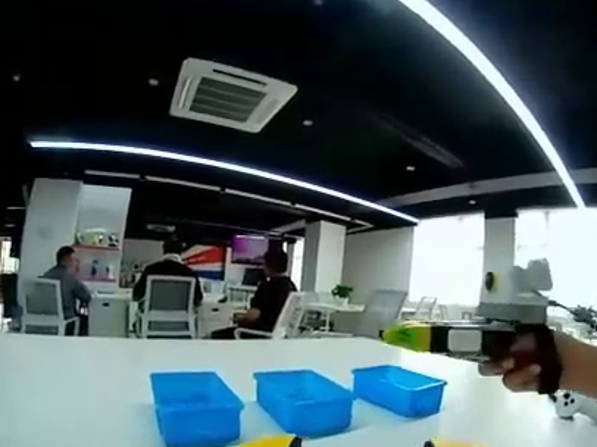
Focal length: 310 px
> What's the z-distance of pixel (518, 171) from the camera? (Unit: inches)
It's roughly 122.2 in from the lens.
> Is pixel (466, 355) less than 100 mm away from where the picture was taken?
No.
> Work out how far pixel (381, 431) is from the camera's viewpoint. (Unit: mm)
About 381 mm from the camera.
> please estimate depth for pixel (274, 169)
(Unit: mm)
Its depth is about 4182 mm.
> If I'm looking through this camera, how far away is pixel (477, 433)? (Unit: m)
Roughly 0.345 m.
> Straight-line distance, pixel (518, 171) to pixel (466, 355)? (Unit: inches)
It's about 152.7 in.
